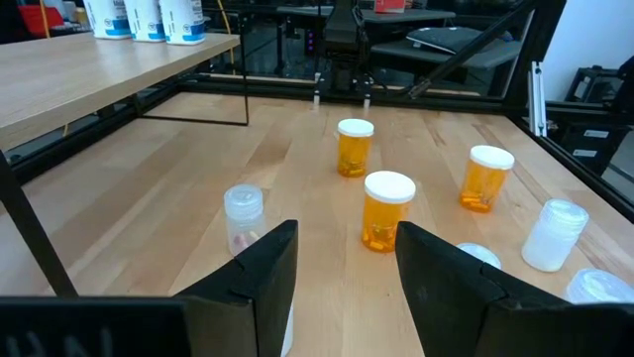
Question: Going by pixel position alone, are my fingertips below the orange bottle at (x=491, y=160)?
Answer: Yes.

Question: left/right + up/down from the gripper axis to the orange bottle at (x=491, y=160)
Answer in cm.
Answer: 17.4 centimeters right, 4.0 centimeters down.

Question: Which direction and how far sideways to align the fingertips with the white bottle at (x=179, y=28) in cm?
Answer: 18.4 centimeters left.

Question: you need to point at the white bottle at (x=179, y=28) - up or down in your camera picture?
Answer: Up.

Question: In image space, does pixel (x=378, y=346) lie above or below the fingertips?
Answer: Below.

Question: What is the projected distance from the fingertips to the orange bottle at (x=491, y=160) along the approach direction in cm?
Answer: 23.5 centimeters.

